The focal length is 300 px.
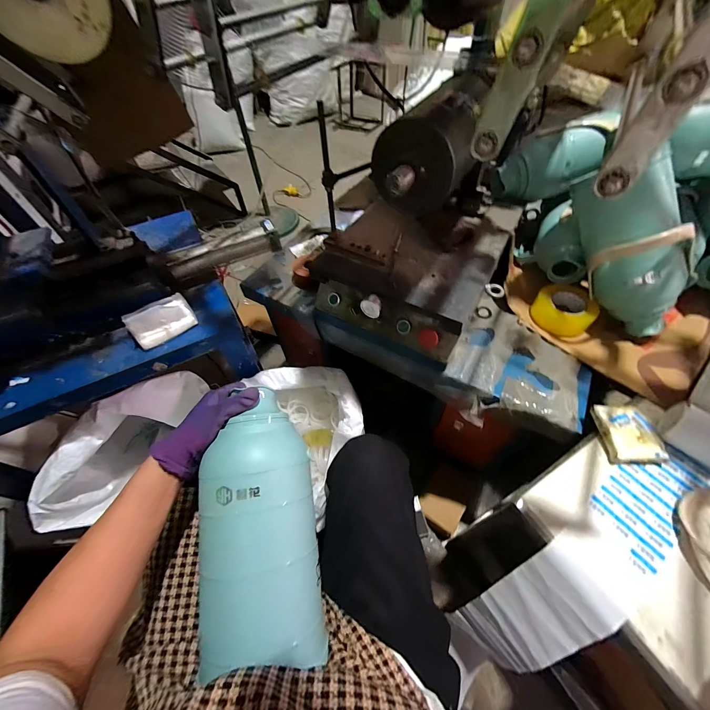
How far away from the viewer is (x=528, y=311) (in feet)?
2.449

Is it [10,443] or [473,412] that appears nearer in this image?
[473,412]

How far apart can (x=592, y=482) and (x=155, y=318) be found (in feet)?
2.842

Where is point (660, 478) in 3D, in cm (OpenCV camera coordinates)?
(51.3, 20.7, 51.0)

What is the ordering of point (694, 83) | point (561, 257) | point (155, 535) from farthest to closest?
point (561, 257) > point (155, 535) > point (694, 83)

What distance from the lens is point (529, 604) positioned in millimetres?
476

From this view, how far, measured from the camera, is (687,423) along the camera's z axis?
50.8 cm

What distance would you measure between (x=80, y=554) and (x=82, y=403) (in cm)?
40.6

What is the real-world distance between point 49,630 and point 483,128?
2.100 feet

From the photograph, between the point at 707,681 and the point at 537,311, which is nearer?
the point at 707,681

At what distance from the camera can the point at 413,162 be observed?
1.502 feet

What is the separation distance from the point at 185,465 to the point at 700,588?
2.379 ft

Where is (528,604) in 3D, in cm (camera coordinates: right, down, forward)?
(27.3, 39.4, 47.8)

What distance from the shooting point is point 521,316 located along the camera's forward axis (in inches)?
29.29

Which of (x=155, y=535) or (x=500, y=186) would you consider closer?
(x=155, y=535)

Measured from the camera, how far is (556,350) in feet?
2.241

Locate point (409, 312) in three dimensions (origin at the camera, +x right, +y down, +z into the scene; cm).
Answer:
(11.6, -9.1, 64.4)

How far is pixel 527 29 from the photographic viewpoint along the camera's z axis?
23.5 centimetres

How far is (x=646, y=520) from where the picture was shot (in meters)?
0.473

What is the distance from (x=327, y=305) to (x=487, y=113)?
497 mm

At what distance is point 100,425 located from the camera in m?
0.664

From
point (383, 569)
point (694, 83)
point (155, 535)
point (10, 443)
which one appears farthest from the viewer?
point (10, 443)

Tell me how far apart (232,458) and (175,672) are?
0.889 ft
